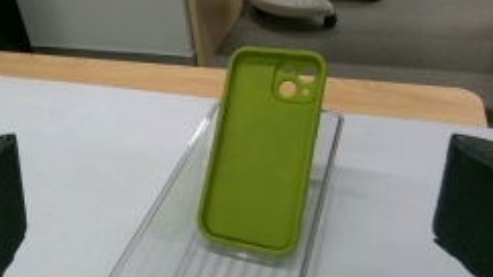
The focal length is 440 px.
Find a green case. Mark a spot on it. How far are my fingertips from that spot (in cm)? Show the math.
Where the fingertips would meet: at (223, 147), depth ~ 11.2 cm
Green case: at (257, 178), depth ~ 33.1 cm
Ahead = object depth - fingertip depth = 33.1 - 11.2 = 21.9 cm
Right of the fingertips ~ 4.3 cm
Down from the fingertips ~ 3.6 cm
Total distance = sqrt(ahead**2 + right**2 + down**2) = sqrt(21.9**2 + 4.3**2 + 3.6**2) = 22.6 cm
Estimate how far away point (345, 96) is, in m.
0.497
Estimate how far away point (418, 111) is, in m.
0.459
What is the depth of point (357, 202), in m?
0.348
